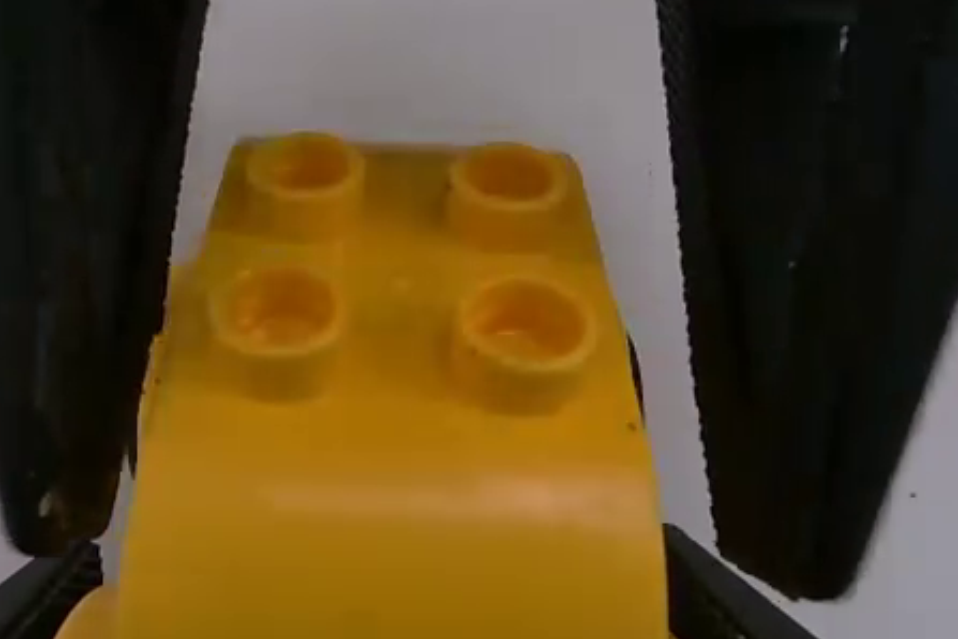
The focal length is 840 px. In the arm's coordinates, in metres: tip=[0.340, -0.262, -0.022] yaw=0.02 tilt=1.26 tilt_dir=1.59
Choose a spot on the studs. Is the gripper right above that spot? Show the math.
Studs: at (524, 324)
Spot straight below the gripper: (365, 577)
Gap right in the image ~ 0.012 m
Gap up in the image ~ -0.004 m
Image right, in the arm's axes = (cos(yaw), sin(yaw)) = (cos(0.02), sin(0.02)) = (1.000, 0.020)
Image up, in the arm's axes = (-sin(yaw), cos(yaw)) = (-0.020, 1.000)
Move = gap right * image right + gap up * image up = 0.012 * (1.000, 0.020) + (-0.004) * (-0.020, 1.000) = (0.012, -0.004) m
New position = tip + move = (0.340, -0.262) + (0.012, -0.004) = (0.352, -0.266) m
Length of the move = sqrt(0.012**2 + (-0.004)**2) = 0.013 m
Lined up (within 0.02 m)? 0.013 < 0.02, so yes
